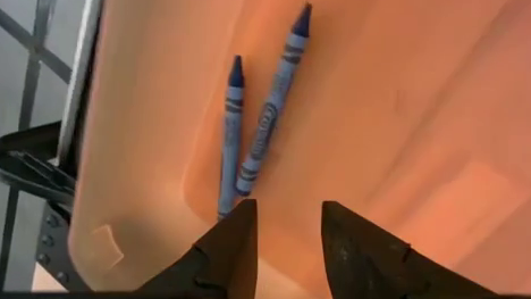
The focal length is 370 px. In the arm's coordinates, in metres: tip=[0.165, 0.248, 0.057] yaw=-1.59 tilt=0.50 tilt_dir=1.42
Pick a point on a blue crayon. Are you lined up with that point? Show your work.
Blue crayon: pixel (297, 36)
Going straight down, the gripper lands at: (348, 160)
Error right in the picture ≈ -0.022 m
Error up in the picture ≈ 0.052 m
Picture right, in the arm's axes = (cos(yaw), sin(yaw)) = (cos(-1.59), sin(-1.59)) = (-0.019, -1.000)
Picture up, in the arm's axes = (-sin(yaw), cos(yaw)) = (1.000, -0.019)
Move = error right × picture right + error up × picture up = -0.022 × (-0.019, -1.000) + 0.052 × (1.000, -0.019) = (0.052, 0.021) m
Goal = tip + move = (0.165, 0.248) + (0.052, 0.021) = (0.217, 0.269) m
Distance to move = √(0.052² + 0.021²) = 0.056 m
Lined up (within 0.02 m)? 0.056 ≥ 0.02, so no
